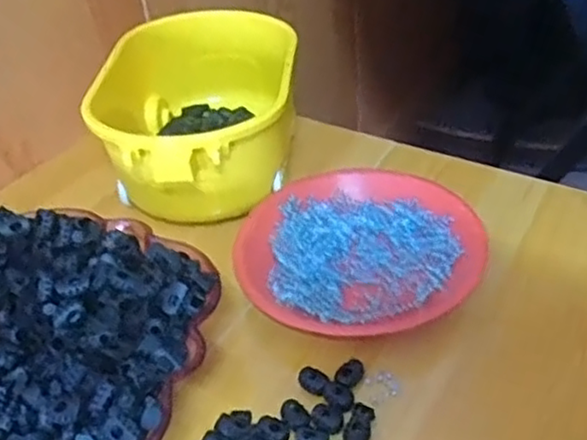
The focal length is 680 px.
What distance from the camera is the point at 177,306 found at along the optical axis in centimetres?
46.1

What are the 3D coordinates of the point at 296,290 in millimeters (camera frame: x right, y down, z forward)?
(3, 54, 527)

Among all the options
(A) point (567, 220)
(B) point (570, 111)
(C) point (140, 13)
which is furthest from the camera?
(B) point (570, 111)

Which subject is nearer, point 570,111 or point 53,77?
point 53,77

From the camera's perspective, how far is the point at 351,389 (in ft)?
1.504

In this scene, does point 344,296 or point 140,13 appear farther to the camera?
point 140,13

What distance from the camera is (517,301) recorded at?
50.0 centimetres

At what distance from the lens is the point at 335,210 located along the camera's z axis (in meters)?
0.587

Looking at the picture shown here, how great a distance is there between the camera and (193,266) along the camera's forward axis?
0.494 meters

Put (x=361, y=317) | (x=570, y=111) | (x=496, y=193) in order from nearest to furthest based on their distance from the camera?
(x=361, y=317) < (x=496, y=193) < (x=570, y=111)

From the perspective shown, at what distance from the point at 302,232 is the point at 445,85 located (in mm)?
1008

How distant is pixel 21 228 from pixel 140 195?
11.4 centimetres

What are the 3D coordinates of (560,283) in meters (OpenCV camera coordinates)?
(0.208, 0.049, 0.510)

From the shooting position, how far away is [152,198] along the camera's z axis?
0.612m

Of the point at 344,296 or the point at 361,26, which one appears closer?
the point at 344,296

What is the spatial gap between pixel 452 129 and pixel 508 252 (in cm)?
105.9

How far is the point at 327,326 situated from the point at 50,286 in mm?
191

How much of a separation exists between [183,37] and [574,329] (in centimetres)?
48.3

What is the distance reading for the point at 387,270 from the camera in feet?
1.782

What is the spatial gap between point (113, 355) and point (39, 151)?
0.344 meters

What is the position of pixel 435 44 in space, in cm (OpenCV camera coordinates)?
(29.2, -36.1, 138.6)

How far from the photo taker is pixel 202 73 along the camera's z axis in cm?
75.6

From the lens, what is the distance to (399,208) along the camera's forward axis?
0.589 meters
